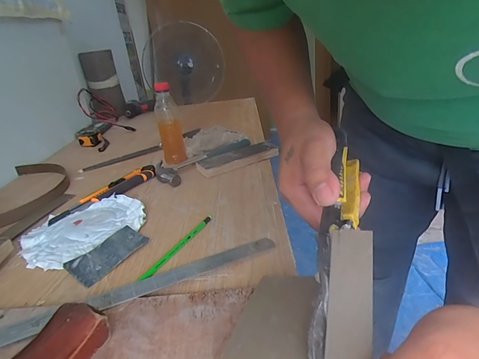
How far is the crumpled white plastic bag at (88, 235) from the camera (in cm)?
48.5
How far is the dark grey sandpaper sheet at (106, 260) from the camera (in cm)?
41.8
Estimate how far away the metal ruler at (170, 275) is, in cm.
37.1
